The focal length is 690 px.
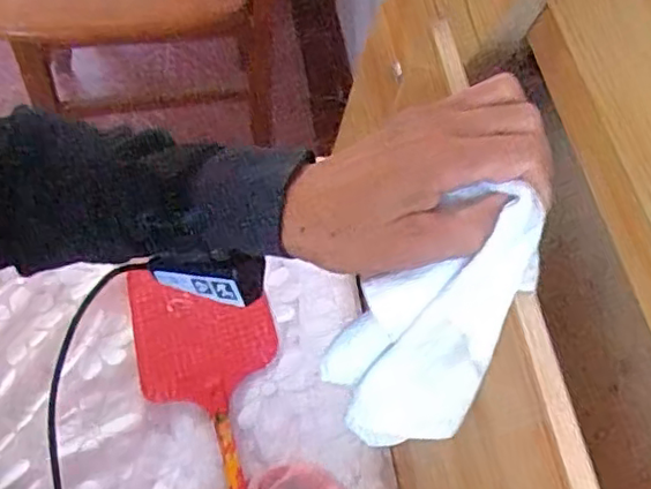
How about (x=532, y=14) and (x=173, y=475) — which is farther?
(x=173, y=475)

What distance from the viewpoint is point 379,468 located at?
533 millimetres

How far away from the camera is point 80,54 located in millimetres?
1236

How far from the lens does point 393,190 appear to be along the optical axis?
1.094ft

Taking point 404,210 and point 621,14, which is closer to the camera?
point 404,210

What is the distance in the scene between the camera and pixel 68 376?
2.001ft

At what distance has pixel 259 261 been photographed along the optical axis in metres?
0.42

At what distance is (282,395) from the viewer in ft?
1.91

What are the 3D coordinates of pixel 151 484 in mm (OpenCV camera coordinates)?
(-143, 198, 571)

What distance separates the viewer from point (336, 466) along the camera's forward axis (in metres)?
0.53

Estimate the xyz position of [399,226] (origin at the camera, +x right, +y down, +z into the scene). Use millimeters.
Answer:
(36, -9, 334)

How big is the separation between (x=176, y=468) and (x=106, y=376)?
108 mm

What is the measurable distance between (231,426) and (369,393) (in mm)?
257

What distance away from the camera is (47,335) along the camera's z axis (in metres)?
0.65

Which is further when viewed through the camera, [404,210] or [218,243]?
[218,243]

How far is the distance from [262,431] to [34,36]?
70.1 centimetres

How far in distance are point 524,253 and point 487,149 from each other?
2.01 inches

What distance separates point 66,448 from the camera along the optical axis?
580 millimetres

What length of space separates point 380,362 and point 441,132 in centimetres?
12.3

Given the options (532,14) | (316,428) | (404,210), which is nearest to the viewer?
(404,210)

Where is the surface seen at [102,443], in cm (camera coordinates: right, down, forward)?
(-18.9, 16.8, 58.6)

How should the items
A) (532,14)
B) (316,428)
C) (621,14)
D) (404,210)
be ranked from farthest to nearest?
(316,428), (532,14), (621,14), (404,210)

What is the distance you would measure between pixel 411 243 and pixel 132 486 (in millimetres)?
367
